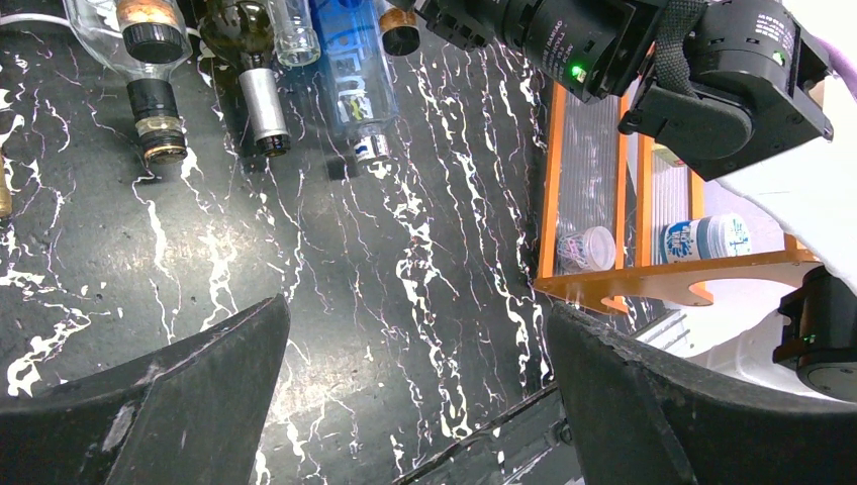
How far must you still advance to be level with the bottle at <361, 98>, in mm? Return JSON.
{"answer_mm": 288}
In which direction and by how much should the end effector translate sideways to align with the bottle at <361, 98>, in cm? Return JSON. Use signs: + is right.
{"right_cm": -5.4}
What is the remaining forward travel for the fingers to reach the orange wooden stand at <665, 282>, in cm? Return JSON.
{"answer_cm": 19.3}
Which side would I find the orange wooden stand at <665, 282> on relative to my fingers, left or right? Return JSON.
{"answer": "right"}
